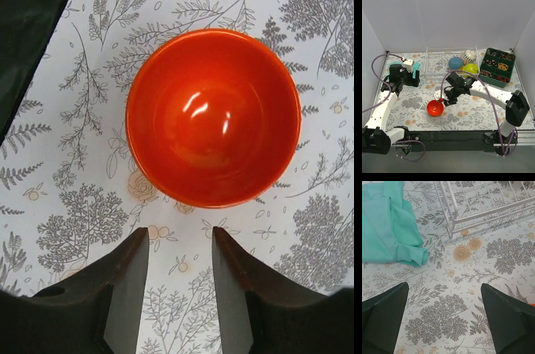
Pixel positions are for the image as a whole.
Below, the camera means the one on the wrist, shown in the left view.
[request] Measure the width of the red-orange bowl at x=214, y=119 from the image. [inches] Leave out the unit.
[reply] 4.3
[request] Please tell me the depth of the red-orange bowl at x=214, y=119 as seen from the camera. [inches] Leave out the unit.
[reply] 9.3
